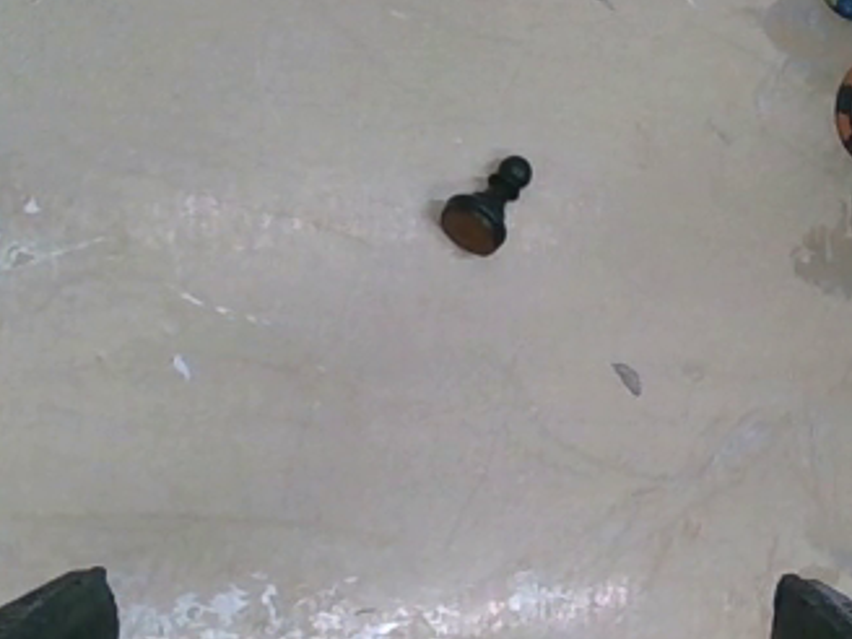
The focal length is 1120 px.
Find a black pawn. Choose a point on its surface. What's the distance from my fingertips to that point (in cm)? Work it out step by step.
Where the fingertips would meet: at (442, 593), depth ≈ 14.8 cm
Black pawn: at (474, 219), depth ≈ 33.6 cm
Forward = object depth - fingertip depth = 33.6 - 14.8 = 18.8 cm
Right of the fingertips ≈ -0.1 cm
Down from the fingertips ≈ -8.1 cm
Distance = √(forward² + right² + down²) = √(18.8² + (-0.1)² + (-8.1)²) = 20.5 cm
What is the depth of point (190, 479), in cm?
32.5
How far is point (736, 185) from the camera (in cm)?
39.0
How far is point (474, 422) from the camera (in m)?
0.359
